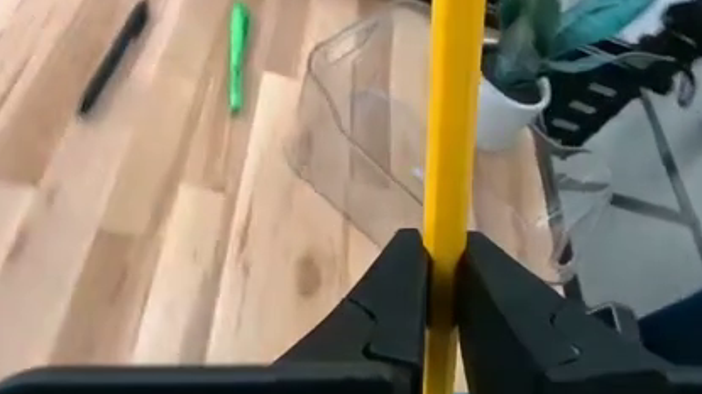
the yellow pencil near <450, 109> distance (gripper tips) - 4 cm
